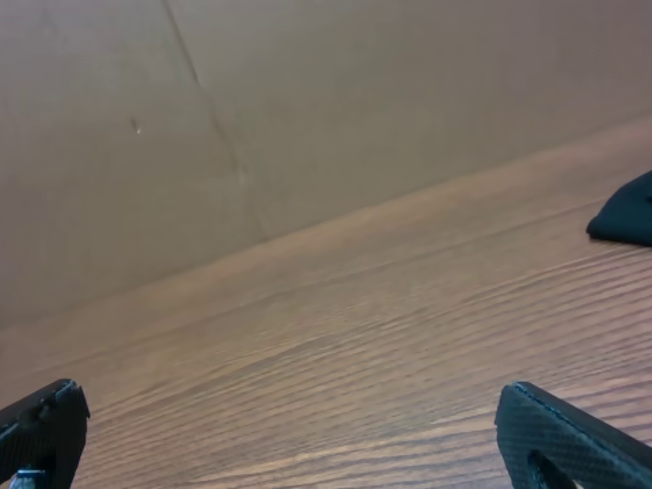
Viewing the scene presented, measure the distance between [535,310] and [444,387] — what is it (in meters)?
0.101

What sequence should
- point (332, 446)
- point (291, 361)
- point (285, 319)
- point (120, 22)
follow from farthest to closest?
point (120, 22) > point (285, 319) > point (291, 361) > point (332, 446)

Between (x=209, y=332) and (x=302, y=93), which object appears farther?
(x=302, y=93)

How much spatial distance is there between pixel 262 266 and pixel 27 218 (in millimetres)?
358

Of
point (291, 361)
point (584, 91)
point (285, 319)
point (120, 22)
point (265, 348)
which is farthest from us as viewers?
point (584, 91)

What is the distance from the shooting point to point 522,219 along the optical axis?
1.555ft

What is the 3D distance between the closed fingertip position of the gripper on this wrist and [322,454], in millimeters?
235

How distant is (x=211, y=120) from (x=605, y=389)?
0.498m

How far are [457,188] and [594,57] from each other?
0.225 metres

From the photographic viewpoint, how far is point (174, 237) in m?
0.638

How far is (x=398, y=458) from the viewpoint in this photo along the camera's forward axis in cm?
28.3

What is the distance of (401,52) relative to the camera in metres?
0.549

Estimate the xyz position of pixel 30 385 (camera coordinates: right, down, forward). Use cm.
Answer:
(-36.2, 17.3, 51.0)

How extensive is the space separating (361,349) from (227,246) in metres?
0.335

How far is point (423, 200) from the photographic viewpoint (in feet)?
1.944

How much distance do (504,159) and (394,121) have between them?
0.528ft

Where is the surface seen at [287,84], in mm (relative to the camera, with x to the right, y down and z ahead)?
(-50, -203, 556)

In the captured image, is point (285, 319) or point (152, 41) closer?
point (285, 319)

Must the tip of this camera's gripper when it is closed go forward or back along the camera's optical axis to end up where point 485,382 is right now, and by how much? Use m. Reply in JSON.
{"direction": "forward", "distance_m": 0.217}

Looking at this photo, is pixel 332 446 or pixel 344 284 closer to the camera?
pixel 332 446

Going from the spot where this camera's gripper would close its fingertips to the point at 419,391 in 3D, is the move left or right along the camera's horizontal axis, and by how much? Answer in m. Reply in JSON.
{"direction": "right", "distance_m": 0.074}

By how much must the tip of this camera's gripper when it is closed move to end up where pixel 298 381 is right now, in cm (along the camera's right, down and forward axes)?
(-1.6, 8.1, 27.8)

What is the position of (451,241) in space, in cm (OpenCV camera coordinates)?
(13.4, -0.4, 48.4)

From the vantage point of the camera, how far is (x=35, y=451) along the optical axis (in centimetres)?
7.4

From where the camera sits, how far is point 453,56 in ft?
1.824

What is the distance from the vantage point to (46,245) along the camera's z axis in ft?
2.061

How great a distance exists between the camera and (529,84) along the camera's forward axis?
0.576 metres
